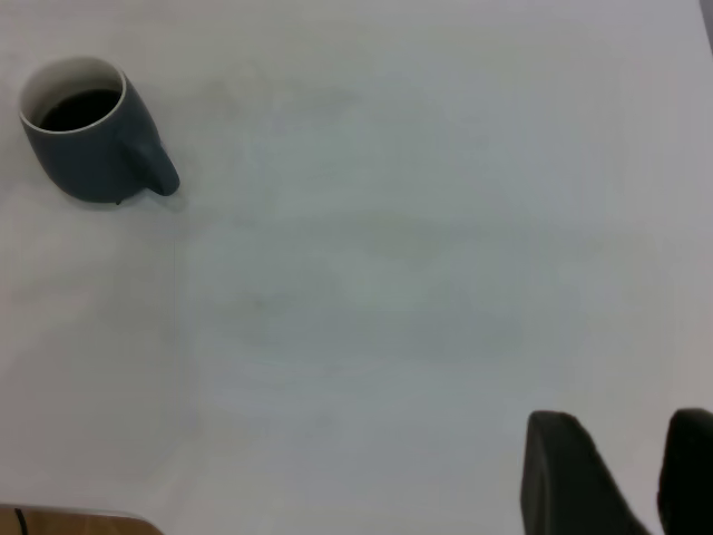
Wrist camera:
For this image, determine the depth of the surface at 597,334. Answer in millimeters.
=> Roughly 513mm.
How far apart are the surface at 407,401 and the surface at 638,61 in real space, point to point? Answer in millimeters.
=> Somewhere around 404mm.
Determine whether the surface at 81,424 or the surface at 638,61 is closer to the camera.
=> The surface at 81,424 is nearer the lens.
For this image, determine the depth of the surface at 621,22. Answer in millimeters.
=> Somewhere near 670mm.
Depth to the surface at 407,401, please. Answer in millimeters.
=> Approximately 487mm.
Estimate the distance from the camera to the surface at 680,351. Answer in millimeters.
=> Its depth is about 507mm.
How far back from the lens is the surface at 511,424? Answer in millimeters.
=> It's roughly 480mm from the lens.
